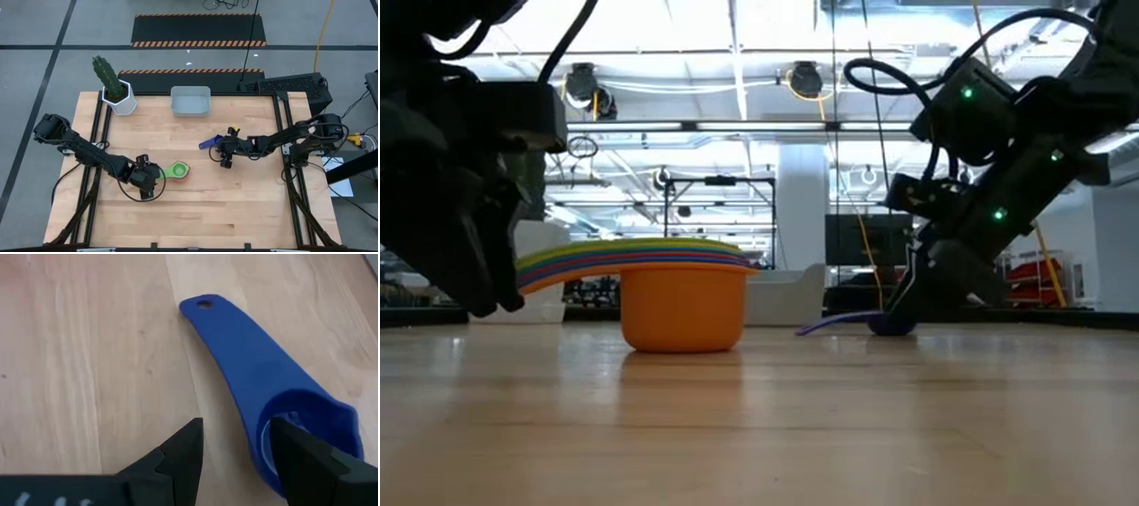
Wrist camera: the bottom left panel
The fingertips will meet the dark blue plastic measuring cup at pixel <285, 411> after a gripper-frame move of 2.5 cm to the right, 0.3 cm up and 1.0 cm forward.
